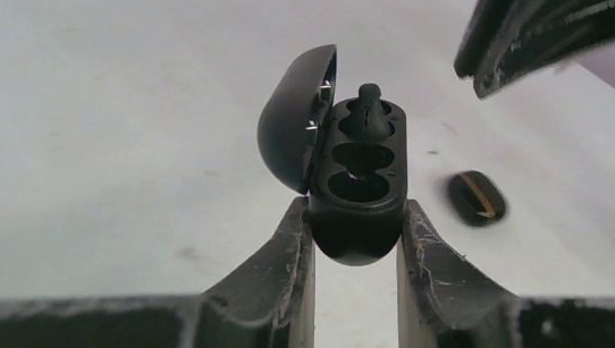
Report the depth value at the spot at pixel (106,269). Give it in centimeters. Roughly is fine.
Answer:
about 31 centimeters
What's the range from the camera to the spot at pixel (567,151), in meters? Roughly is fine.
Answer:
about 0.50 meters
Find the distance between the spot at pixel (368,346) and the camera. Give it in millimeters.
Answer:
about 307 millimeters
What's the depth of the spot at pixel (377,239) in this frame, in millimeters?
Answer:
about 114 millimeters
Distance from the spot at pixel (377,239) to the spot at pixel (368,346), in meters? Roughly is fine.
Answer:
about 0.22 meters
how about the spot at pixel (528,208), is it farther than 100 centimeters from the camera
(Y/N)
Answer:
N
